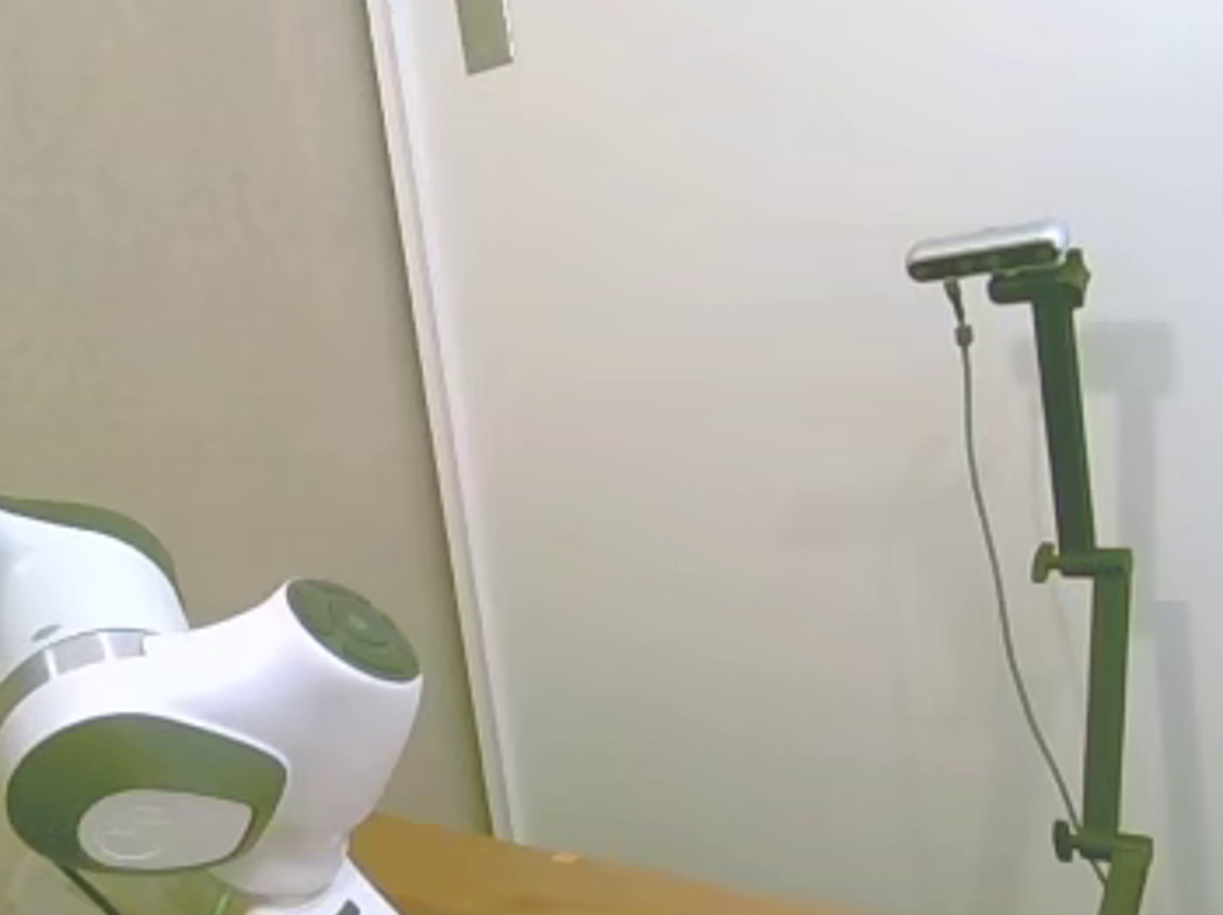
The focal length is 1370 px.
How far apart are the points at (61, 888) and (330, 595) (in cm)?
22.5
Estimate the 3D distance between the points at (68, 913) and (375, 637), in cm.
23.9
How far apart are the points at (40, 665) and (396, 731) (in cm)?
15.0
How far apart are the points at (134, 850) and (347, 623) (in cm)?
12.9
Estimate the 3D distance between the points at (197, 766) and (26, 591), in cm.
11.8
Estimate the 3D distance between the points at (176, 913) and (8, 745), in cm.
13.4
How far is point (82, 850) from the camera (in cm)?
54.7
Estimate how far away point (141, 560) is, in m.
0.623
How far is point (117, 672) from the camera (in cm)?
54.9
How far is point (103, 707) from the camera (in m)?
0.536
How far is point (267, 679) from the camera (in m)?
0.568
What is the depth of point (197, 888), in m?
0.630
